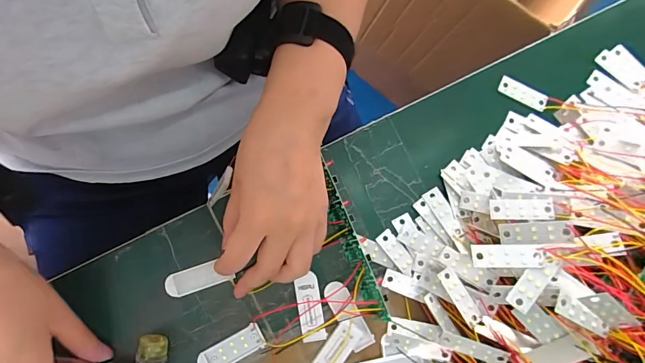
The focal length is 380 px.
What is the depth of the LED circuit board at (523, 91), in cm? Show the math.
Opposite edges: (499, 82), (547, 106)
True size: about 5.0 cm
Size in pixels = sqrt((547 - 499)^2 + (106 - 82)^2) = 54 px
Depth = focal length * true size / size in pixels = 380 * 5.0 / 54 = 35.2 cm
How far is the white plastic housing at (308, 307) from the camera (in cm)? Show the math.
Opposite edges: (308, 271), (320, 341)
True size: about 6.0 cm
Size in pixels = sqrt((320 - 308)^2 + (341 - 271)^2) = 71 px
Depth = focal length * true size / size in pixels = 380 * 6.0 / 71 = 32.1 cm
